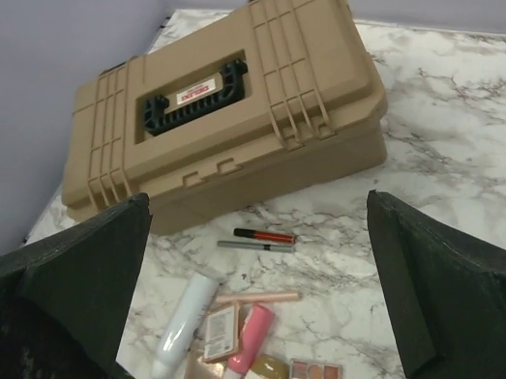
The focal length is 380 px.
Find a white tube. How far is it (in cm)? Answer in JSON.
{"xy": [197, 297], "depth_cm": 55.5}
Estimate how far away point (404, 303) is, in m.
0.109
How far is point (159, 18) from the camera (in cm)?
101.0
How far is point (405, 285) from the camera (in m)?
0.108
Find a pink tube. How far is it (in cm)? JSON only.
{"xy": [257, 324], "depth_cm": 50.9}
